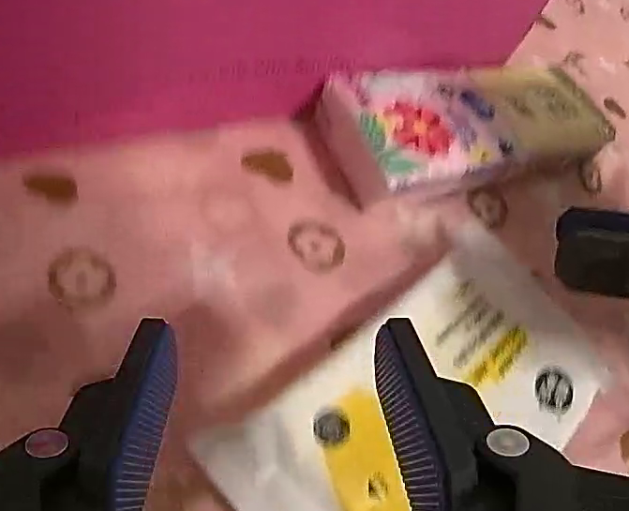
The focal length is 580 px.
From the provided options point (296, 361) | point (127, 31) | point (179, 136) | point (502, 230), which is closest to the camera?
point (127, 31)

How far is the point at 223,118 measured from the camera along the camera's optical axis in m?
0.213

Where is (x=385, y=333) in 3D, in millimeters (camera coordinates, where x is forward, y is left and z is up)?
(114, -14, -16)

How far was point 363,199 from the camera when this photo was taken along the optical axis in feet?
0.697

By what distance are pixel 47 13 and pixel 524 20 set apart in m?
0.204

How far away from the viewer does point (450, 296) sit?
0.192m

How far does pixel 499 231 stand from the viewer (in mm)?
230

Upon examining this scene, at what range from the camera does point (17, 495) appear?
0.218 feet

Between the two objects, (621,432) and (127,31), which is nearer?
(127,31)

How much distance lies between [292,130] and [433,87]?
62 mm

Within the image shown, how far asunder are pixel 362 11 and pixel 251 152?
0.067 m

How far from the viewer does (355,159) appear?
0.210 metres

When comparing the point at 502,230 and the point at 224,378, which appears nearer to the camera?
the point at 224,378

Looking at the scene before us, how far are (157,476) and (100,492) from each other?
7.7 centimetres

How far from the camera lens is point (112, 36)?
154 mm

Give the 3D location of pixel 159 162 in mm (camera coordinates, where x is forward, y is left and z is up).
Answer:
(200, 56, 33)

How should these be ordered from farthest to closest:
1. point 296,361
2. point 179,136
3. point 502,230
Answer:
point 502,230 → point 179,136 → point 296,361

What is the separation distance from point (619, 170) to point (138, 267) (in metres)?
0.251

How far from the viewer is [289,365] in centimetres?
17.4

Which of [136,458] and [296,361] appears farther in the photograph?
[296,361]

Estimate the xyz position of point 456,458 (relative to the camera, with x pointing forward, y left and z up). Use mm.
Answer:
(81, -21, -30)

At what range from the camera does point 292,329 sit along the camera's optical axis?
18.1cm

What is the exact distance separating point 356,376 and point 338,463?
0.088ft
